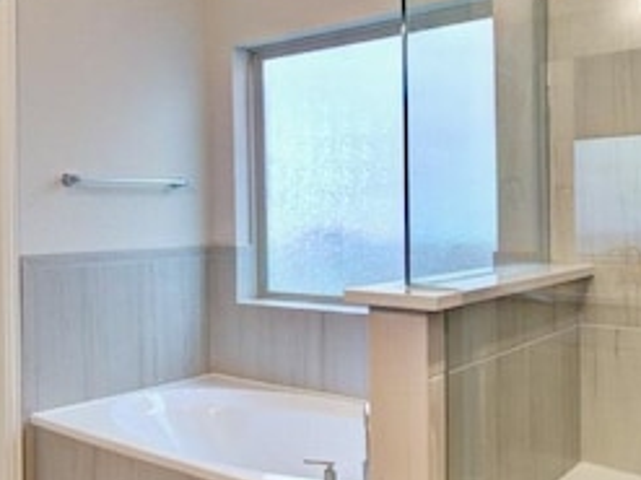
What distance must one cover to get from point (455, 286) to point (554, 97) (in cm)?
97

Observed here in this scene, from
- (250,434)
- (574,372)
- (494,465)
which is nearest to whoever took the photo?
(494,465)

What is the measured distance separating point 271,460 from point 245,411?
0.22 m

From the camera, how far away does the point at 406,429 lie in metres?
1.66

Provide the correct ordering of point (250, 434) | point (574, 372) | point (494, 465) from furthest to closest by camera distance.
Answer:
point (250, 434) > point (574, 372) > point (494, 465)

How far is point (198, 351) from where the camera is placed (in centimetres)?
329

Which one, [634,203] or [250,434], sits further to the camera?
[250,434]

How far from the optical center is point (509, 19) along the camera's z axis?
2.39m

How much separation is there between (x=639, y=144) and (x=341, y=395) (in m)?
1.39

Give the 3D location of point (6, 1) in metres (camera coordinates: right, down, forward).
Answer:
(-1.11, -0.85, 2.40)

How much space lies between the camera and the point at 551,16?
2.47 m

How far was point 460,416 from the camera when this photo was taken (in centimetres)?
176

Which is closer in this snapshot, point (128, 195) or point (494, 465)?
point (494, 465)

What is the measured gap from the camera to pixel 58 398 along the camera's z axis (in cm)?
261

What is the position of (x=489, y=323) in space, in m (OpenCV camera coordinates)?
(0.39, 0.20, 1.89)

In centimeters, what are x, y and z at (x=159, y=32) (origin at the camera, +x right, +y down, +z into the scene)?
(-71, -90, 307)

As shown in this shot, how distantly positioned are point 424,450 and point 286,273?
1737mm

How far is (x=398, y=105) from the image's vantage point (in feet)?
9.73

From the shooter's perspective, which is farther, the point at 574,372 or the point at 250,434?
the point at 250,434

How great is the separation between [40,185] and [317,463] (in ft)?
4.48

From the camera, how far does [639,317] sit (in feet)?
7.76

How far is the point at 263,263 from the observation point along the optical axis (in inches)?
133

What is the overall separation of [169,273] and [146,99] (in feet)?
2.47
